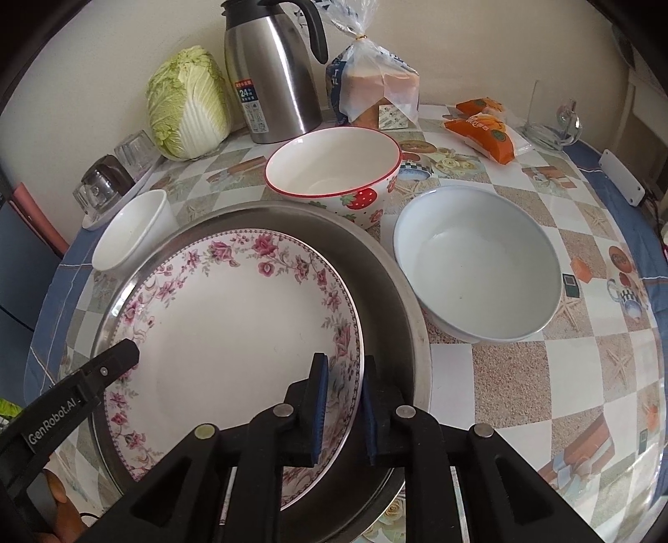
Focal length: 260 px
The spot at (170, 191) sits 0.331 m from the camera.
The spot at (503, 148) appears at a camera distance of 0.234 m.
Looking through the camera, the spot at (268, 303) is about 0.163 m away.
Seen from the camera, the spot at (169, 227) lies further off than the spot at (476, 258) by about 0.051 m.
The spot at (416, 206) and the spot at (390, 280) differ in depth, and the closer of them is the spot at (390, 280).
